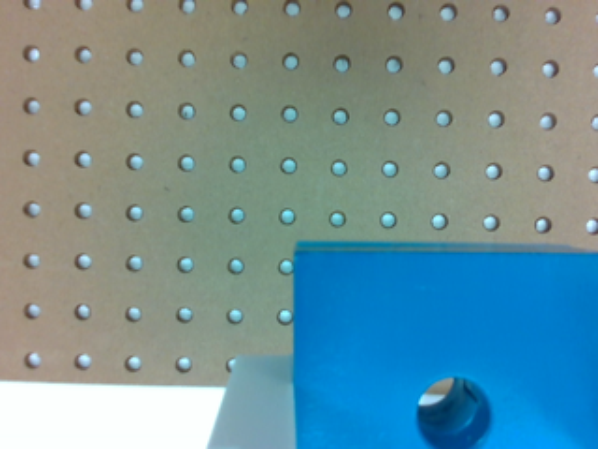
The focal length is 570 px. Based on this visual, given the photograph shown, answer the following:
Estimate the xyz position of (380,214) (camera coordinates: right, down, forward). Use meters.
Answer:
(0.039, -0.004, 0.278)

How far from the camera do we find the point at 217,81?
0.903 feet

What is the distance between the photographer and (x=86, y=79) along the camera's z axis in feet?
0.903

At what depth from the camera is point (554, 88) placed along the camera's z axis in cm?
27.7

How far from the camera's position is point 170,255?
0.278 metres

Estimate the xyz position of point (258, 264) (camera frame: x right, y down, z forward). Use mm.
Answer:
(-20, 20, 279)

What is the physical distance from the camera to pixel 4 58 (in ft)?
0.901

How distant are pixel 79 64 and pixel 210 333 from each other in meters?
0.143

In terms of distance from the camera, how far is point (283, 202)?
278mm

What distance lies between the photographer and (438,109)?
277mm

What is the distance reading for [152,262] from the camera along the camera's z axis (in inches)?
10.96

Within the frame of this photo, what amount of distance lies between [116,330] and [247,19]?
16.2 centimetres

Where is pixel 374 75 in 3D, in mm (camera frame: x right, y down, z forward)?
(36, -71, 276)

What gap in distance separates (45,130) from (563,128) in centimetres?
24.8

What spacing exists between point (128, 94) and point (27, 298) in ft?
0.360

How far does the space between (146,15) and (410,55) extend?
0.416 feet

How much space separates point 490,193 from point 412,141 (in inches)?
1.80

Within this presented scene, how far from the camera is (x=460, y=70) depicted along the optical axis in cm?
27.6
